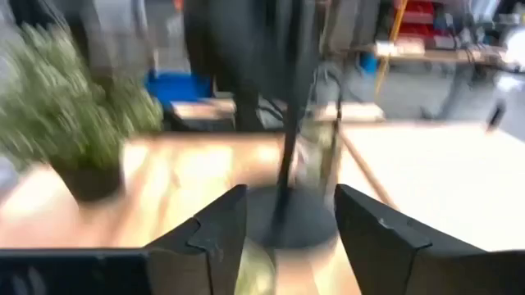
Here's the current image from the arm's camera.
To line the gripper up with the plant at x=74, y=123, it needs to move 212 mm left.
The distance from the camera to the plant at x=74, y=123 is 280 mm.
